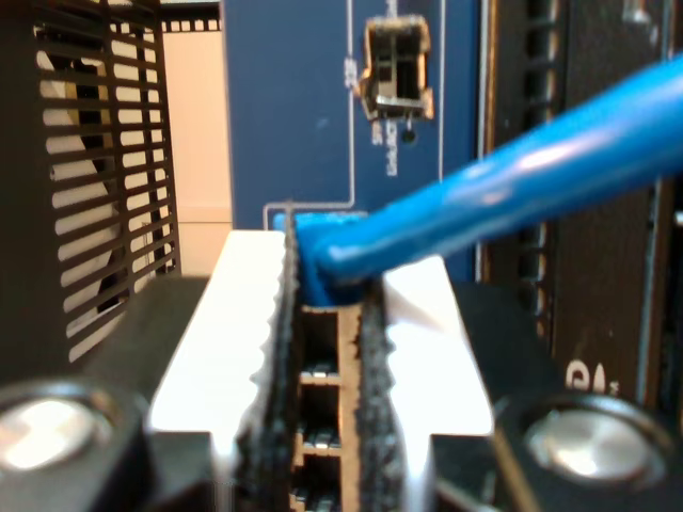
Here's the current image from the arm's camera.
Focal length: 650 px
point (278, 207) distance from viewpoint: 0.121 meters.
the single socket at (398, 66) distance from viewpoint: 0.113 meters.
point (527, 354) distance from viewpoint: 0.078 meters.
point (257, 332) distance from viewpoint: 0.080 meters.
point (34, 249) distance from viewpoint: 0.327 meters.
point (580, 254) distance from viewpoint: 0.108 meters.
